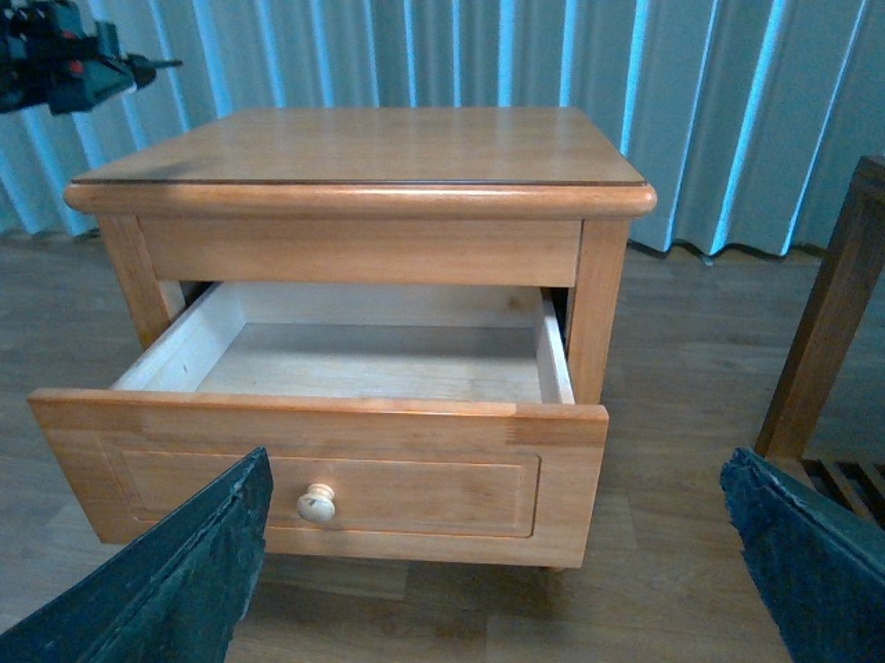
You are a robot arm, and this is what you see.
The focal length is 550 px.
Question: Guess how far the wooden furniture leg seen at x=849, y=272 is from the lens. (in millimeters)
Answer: 614 millimeters

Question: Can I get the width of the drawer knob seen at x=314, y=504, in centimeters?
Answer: 2.3 centimeters

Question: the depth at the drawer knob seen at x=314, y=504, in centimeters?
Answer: 35.7 centimeters

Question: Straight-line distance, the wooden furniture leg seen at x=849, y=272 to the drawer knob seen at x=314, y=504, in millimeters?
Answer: 626 millimeters

